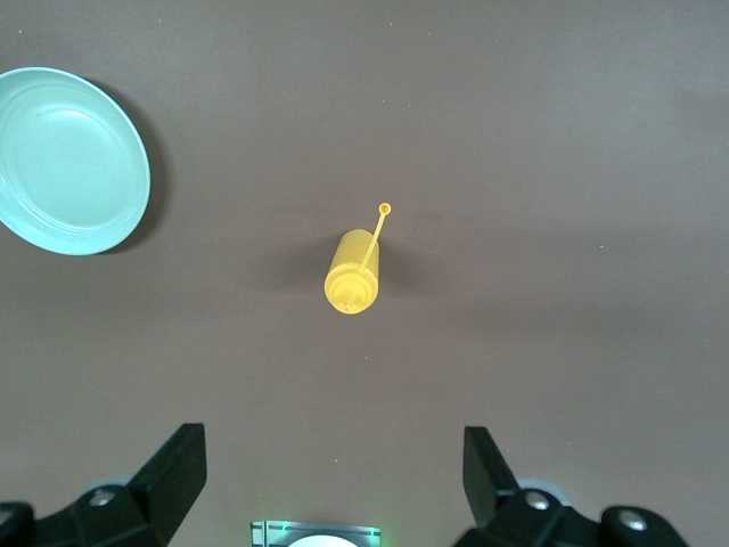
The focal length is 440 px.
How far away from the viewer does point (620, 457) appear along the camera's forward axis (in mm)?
612

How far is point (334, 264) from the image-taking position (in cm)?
39.3

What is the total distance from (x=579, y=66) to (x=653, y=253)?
232 millimetres

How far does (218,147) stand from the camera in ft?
1.610

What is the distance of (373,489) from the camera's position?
0.643 m

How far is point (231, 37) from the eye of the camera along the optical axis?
0.455 meters

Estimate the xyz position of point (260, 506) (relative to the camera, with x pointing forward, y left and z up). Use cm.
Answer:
(65.8, 16.1, -34.7)

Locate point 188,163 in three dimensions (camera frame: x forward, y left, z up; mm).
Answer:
(498, 203, 127)

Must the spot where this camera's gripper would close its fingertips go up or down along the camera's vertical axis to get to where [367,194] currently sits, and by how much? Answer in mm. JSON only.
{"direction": "up", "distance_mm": 152}

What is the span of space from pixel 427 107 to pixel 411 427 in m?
0.412

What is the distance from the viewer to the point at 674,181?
48.9 cm

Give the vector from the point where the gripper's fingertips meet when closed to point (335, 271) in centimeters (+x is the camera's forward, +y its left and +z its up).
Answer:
(21.4, 1.7, 6.3)

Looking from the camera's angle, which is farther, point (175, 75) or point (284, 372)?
point (284, 372)

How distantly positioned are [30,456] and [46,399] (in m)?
0.108

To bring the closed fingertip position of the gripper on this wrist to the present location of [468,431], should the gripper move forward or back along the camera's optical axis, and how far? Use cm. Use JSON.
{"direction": "back", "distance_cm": 2.6}

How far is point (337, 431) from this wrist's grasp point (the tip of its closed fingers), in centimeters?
47.5

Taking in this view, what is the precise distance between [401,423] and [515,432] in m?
0.157

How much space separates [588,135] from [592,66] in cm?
6.8

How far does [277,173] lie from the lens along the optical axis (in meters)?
0.498

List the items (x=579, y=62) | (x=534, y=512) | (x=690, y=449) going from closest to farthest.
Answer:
(x=534, y=512) < (x=579, y=62) < (x=690, y=449)

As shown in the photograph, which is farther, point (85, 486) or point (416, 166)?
point (85, 486)

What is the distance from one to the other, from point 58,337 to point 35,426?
15.5 cm

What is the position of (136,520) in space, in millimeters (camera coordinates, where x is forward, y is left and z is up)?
(102, 54, -57)

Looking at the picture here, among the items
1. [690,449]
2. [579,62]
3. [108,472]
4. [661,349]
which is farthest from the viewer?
[108,472]

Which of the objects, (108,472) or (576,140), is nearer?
(576,140)

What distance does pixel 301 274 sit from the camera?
0.536m

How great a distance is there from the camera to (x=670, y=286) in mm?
528
